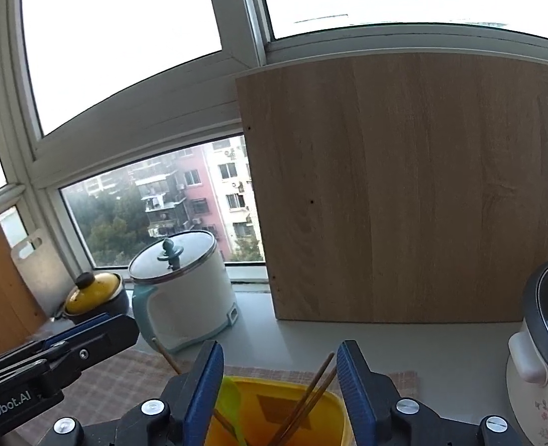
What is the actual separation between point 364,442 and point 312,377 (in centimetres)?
36.1

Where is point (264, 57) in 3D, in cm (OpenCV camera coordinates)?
(-1.6, -27.3, 45.7)

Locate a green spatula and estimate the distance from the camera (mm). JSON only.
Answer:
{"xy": [236, 417], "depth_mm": 247}

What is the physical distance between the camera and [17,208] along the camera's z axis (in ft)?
2.257

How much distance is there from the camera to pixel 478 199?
362 mm

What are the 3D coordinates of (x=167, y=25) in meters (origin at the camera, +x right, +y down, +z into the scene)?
(-0.198, -0.381, 0.474)

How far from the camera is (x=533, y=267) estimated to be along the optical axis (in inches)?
13.75

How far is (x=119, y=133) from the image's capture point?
1.823 feet

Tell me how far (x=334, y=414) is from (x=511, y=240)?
35.7cm

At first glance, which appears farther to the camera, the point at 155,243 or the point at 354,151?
the point at 155,243

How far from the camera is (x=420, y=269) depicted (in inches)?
16.53

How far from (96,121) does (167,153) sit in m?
0.185

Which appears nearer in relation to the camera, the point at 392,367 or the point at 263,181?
the point at 392,367

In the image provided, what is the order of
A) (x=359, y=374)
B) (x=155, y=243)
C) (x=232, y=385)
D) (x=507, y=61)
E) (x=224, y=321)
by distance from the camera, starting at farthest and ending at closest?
(x=155, y=243), (x=224, y=321), (x=507, y=61), (x=232, y=385), (x=359, y=374)

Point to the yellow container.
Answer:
(337, 442)

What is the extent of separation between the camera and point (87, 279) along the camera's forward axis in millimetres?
583

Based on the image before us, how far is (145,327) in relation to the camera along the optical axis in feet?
1.424

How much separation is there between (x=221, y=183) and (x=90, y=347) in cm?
51.7

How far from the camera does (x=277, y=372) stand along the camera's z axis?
1.358ft
